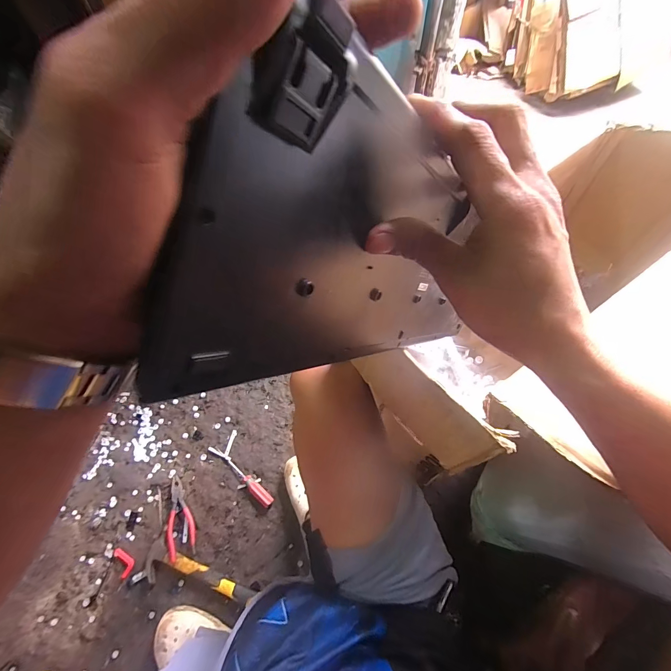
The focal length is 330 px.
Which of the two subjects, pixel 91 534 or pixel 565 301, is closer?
pixel 565 301

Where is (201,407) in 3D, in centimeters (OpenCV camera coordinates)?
(-34.9, 18.8, 86.7)

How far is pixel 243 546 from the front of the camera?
0.718 m

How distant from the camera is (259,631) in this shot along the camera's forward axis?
1.208 ft

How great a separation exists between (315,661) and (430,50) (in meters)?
1.470

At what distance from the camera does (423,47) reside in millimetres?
1056

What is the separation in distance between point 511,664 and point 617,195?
78.5 cm

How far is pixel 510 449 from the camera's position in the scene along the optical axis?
0.945ft

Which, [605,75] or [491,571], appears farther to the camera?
[605,75]

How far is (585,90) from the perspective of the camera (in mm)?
1475

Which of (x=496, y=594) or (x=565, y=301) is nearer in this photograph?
(x=565, y=301)

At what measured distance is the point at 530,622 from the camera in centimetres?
57.8

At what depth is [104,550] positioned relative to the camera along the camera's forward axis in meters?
0.716

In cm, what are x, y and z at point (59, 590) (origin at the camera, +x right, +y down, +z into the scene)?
(-56.3, 52.0, 67.7)

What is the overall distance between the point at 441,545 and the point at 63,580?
77.7cm

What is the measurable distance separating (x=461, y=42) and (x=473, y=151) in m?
2.012

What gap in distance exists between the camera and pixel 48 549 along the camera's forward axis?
2.290ft

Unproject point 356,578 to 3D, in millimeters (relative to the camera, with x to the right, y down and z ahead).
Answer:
(25, 295, 404)

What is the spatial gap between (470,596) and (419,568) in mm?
375

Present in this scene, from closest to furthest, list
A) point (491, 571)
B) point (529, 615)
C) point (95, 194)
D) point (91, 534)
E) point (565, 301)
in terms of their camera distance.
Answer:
point (95, 194)
point (565, 301)
point (529, 615)
point (491, 571)
point (91, 534)

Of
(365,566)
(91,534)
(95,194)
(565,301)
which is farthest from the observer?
(91,534)

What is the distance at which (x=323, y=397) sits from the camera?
1.383ft

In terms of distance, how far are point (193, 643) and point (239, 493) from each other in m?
0.310
